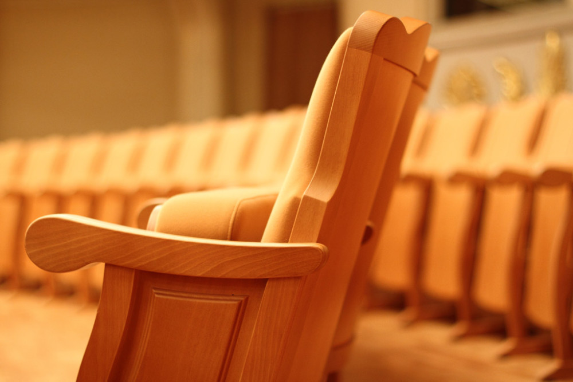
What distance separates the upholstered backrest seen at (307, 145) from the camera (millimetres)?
1471
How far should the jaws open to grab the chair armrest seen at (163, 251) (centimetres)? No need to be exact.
6
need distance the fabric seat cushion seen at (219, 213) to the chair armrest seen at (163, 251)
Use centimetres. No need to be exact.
12
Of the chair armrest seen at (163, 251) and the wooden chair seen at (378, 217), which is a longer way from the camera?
wooden chair
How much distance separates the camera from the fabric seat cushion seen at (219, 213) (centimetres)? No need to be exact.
150
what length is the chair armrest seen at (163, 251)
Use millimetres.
488
